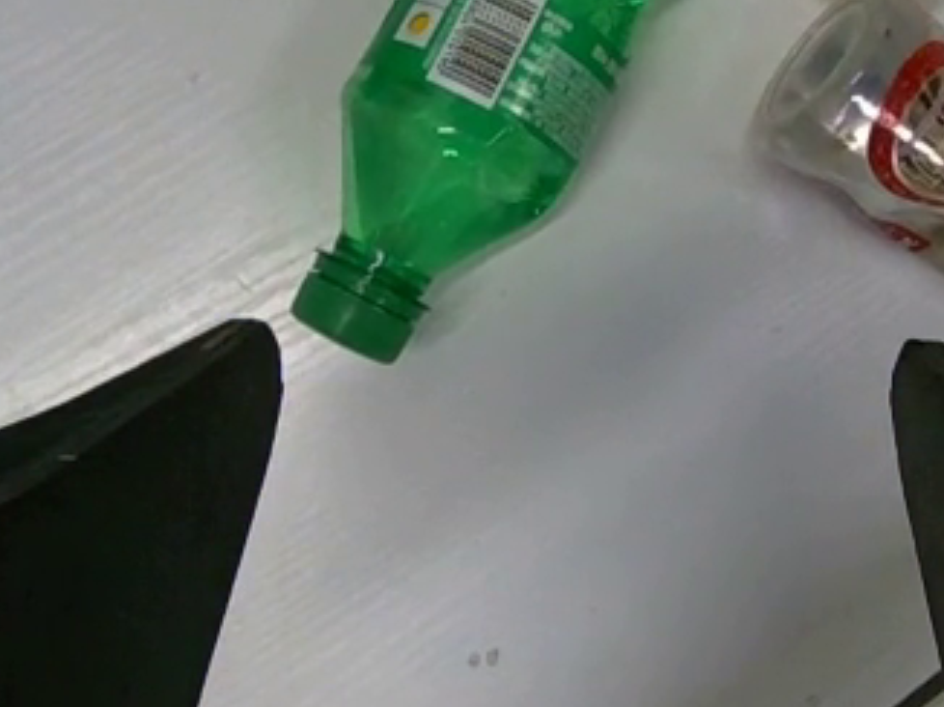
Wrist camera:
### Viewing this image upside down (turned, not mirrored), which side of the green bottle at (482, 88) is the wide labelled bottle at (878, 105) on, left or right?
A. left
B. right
A.

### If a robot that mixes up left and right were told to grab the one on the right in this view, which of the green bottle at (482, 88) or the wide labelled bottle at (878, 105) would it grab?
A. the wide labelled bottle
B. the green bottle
B.

